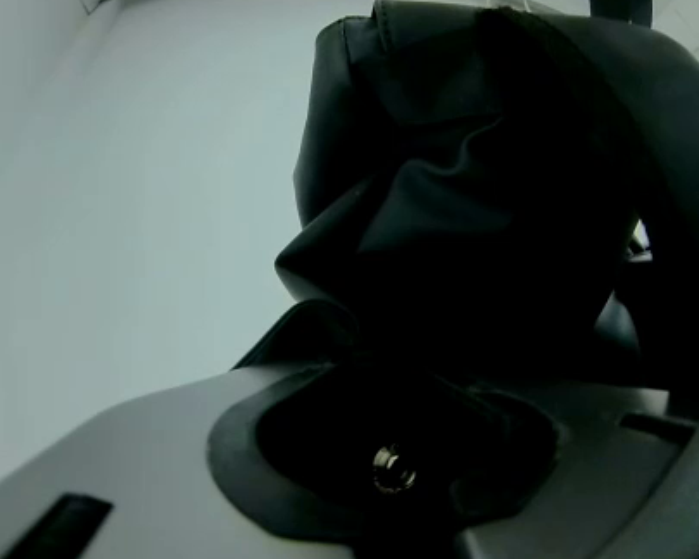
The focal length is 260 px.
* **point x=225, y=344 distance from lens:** 20.0 inches
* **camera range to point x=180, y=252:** 20.5 inches
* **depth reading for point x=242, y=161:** 22.3 inches
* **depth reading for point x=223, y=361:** 19.8 inches
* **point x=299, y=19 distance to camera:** 26.2 inches
